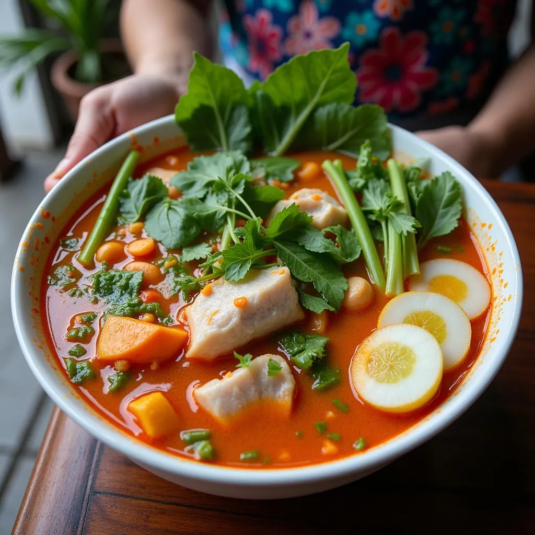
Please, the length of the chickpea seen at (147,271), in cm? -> 2.0
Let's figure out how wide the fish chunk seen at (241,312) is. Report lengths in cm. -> 3.4
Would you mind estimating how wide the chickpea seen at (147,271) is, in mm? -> 12
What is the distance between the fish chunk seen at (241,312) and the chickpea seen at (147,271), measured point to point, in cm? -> 6.3
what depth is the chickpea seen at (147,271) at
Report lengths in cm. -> 44.4
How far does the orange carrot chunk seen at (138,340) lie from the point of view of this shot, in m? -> 0.403
